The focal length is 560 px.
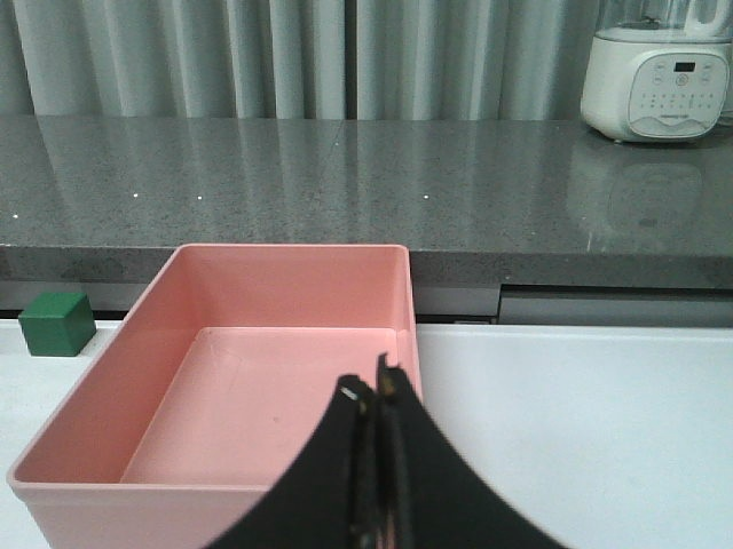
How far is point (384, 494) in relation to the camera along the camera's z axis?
0.10m

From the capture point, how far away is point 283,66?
44.67 inches

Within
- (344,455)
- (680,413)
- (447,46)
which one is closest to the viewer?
(344,455)

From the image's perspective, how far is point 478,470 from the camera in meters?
0.45

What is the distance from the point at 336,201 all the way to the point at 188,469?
0.39 metres

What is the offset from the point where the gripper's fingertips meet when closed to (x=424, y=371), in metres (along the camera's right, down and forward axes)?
(0.058, 0.078, 0.447)

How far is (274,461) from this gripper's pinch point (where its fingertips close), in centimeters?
37.2

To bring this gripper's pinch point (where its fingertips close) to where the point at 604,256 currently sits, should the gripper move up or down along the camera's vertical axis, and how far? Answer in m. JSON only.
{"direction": "up", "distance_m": 0.037}

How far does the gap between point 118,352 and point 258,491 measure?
0.638 ft

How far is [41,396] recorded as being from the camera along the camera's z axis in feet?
1.74

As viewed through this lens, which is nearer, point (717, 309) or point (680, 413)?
point (680, 413)

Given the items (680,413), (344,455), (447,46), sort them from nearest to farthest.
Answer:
(344,455) < (680,413) < (447,46)

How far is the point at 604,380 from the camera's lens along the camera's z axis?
0.55 metres

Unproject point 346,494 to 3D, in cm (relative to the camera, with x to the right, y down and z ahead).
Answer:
(-0.2, 3.0, 7.2)

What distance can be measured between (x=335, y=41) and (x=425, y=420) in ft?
3.64

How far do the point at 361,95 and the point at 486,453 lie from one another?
2.780 ft

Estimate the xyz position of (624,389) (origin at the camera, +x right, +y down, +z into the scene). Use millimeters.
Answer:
(249, 122, 541)

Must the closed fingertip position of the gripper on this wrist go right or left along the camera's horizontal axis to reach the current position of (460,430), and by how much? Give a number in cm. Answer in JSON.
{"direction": "right", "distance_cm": 8.2}

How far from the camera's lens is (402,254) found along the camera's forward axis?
57.6cm

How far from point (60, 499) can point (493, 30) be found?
104.2cm

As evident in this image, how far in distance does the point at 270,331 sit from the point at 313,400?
0.413 feet

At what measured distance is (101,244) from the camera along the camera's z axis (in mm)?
610

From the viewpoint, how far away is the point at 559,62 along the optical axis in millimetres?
1105

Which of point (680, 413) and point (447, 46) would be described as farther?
point (447, 46)

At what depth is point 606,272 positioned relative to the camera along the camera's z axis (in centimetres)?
60.4

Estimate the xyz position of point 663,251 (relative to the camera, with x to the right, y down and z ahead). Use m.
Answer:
(0.318, -0.011, 0.601)

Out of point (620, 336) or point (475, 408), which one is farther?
point (620, 336)
